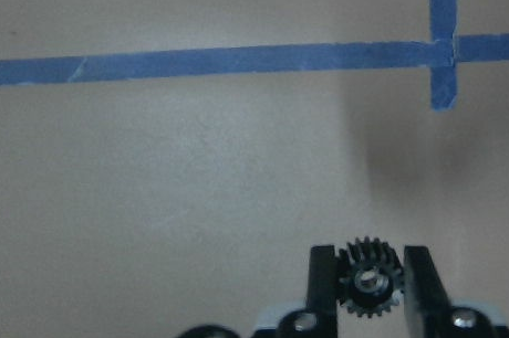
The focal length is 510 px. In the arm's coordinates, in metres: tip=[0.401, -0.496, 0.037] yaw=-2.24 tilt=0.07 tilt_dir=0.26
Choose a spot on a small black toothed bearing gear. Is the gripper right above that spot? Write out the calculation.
Small black toothed bearing gear: pixel (371, 281)
Going straight down, the gripper lands at: (368, 278)
Error right in the picture ~ 0.001 m
Error up in the picture ~ 0.001 m
Picture right, in the arm's axes = (cos(yaw), sin(yaw)) = (cos(-2.24), sin(-2.24)) = (-0.620, -0.784)
Picture up, in the arm's axes = (-sin(yaw), cos(yaw)) = (0.784, -0.620)
Move = error right * picture right + error up * picture up = 0.001 * (-0.620, -0.784) + 0.001 * (0.784, -0.620) = (0.000, -0.001) m
New position = tip + move = (0.401, -0.496) + (0.000, -0.001) = (0.401, -0.497) m
Length of the move = sqrt(0.000**2 + (-0.001)**2) = 0.001 m
Lined up (within 0.02 m)? 0.001 < 0.02, so yes
